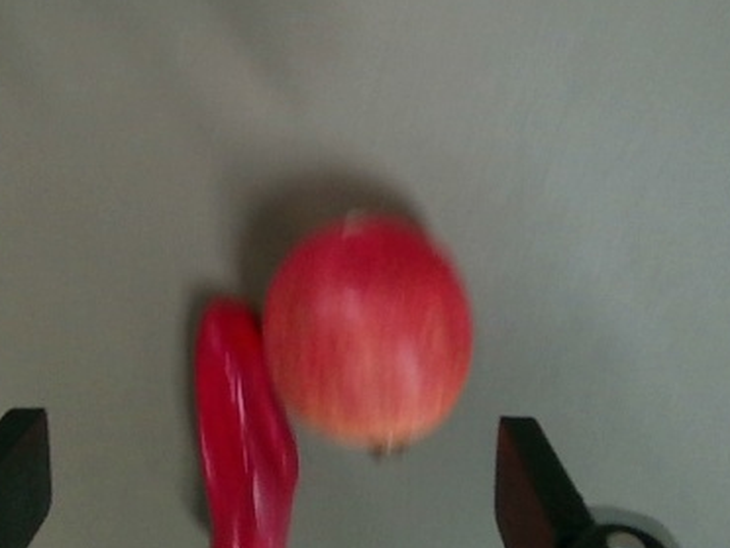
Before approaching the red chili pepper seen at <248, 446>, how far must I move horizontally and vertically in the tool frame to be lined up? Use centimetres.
left 1.9 cm; down 5.9 cm

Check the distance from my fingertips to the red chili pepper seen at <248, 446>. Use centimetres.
roughly 14.6 cm

